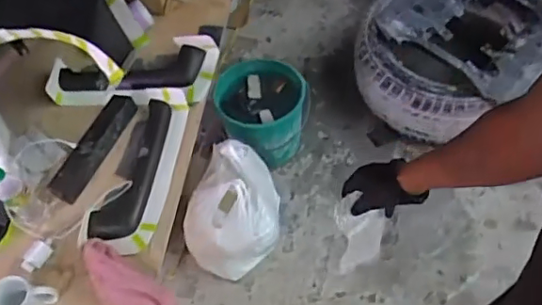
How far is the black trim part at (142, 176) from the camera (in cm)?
138.4
